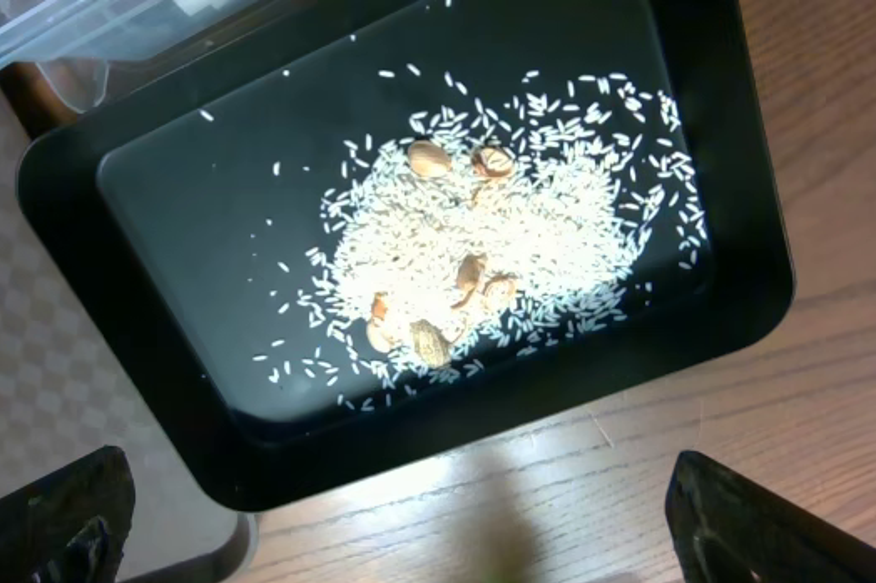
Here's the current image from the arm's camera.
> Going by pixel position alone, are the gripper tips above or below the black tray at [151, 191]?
below
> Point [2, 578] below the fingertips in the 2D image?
yes
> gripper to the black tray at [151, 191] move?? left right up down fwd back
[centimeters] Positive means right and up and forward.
[-11.1, 1.3, 17.2]
